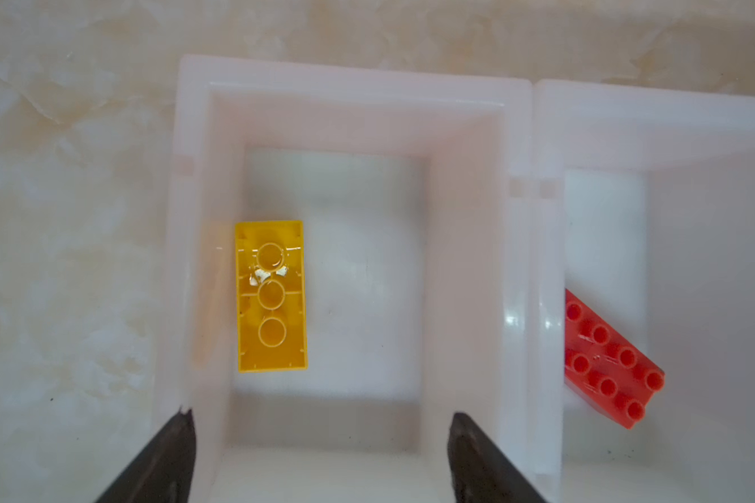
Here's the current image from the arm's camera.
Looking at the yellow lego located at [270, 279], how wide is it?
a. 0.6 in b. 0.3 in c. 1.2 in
c.
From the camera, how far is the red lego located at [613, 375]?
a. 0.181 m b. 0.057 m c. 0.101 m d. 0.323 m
a.
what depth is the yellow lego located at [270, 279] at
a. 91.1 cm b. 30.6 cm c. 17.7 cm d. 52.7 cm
c.
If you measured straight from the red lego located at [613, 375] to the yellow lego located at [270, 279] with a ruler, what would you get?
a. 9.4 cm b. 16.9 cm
b.
